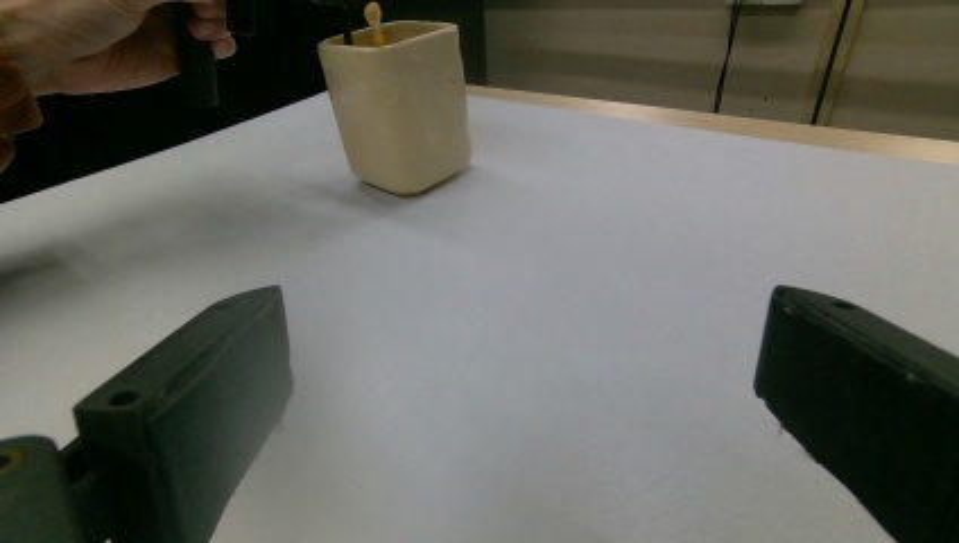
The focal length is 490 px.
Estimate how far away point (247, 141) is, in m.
0.538
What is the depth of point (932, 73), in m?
1.094
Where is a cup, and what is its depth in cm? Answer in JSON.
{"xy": [394, 82], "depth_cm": 32.4}
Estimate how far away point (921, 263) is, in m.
0.250
